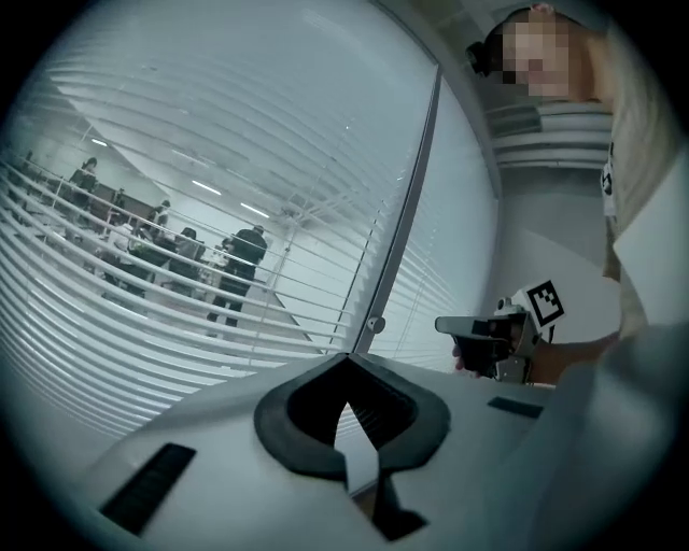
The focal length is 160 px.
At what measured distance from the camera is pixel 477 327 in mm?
174

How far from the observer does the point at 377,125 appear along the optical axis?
0.643ft
